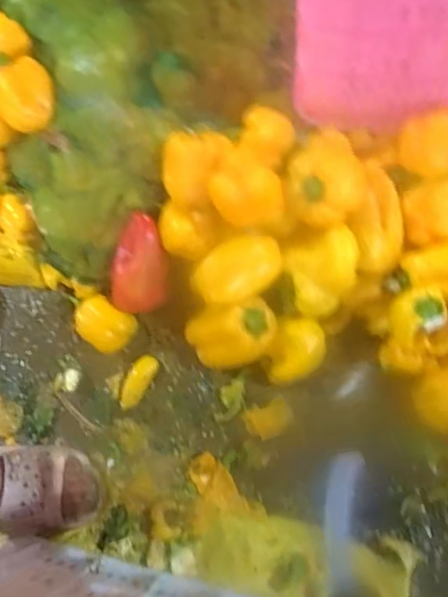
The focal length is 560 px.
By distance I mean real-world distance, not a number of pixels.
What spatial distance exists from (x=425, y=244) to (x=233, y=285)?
0.226m

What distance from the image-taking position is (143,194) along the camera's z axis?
728mm

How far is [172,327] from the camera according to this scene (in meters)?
0.773

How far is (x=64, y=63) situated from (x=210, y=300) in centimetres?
35.1

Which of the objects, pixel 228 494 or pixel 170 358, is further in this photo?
pixel 170 358

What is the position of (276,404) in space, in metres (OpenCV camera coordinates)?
(0.069, 0.143, 0.752)

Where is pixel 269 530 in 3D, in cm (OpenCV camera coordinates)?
(5.7, 29.1, 69.1)

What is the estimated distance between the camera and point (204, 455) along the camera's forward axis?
716 millimetres

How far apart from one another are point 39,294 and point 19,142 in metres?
0.213

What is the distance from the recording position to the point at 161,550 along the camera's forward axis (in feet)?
2.231

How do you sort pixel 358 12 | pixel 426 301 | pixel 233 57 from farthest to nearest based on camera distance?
pixel 233 57 → pixel 426 301 → pixel 358 12

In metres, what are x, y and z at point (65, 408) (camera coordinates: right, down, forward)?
(-0.222, 0.154, 0.762)

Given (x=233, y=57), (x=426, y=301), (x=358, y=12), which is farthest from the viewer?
(x=233, y=57)

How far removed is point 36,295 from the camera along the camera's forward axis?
81.0cm

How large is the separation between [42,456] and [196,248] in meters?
0.337

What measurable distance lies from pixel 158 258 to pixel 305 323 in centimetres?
20.6

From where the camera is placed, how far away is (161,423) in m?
0.748

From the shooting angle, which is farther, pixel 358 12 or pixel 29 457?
pixel 29 457

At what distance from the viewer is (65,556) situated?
67.2cm

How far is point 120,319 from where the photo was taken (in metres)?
0.749

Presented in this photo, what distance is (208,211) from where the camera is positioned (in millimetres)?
682

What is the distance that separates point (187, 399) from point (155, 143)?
1.093 ft
